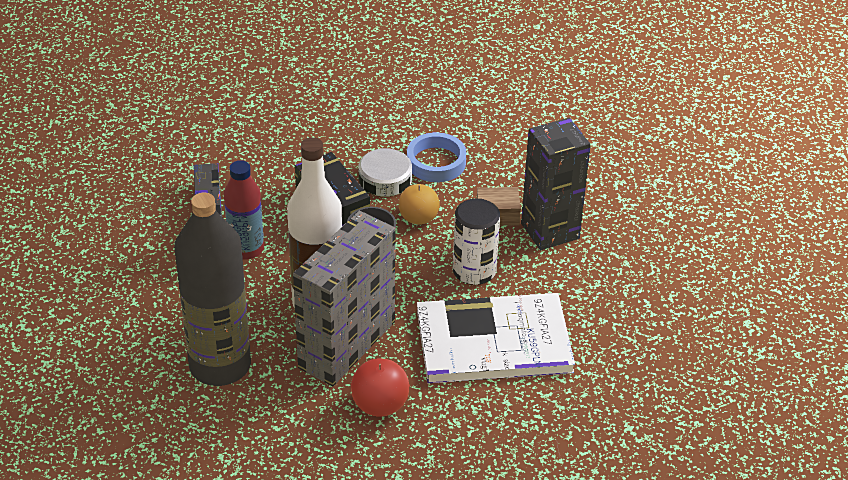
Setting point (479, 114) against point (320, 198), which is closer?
point (320, 198)

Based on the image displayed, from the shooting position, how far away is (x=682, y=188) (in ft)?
8.473

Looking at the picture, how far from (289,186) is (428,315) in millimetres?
371

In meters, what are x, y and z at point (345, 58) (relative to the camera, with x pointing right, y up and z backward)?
(-0.137, 0.317, -2.815)

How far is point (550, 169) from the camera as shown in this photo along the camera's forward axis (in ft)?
7.744

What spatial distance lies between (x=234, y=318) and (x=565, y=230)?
562 millimetres

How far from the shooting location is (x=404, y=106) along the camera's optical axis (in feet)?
8.928

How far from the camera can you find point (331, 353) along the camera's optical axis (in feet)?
7.274

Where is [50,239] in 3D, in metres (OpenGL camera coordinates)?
(-0.572, 0.001, -2.471)

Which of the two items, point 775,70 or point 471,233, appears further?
point 775,70

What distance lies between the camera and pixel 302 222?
223.3 centimetres

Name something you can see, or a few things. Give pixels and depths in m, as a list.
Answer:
- can (385, 172): 2.545 m

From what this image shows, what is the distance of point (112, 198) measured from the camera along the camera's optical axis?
100.05 inches

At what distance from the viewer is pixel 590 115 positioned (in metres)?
2.713

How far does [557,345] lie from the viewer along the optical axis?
7.561 feet

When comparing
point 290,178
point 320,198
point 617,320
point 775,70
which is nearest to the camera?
point 320,198

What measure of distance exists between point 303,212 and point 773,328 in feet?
2.333

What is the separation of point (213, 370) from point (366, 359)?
0.721 ft
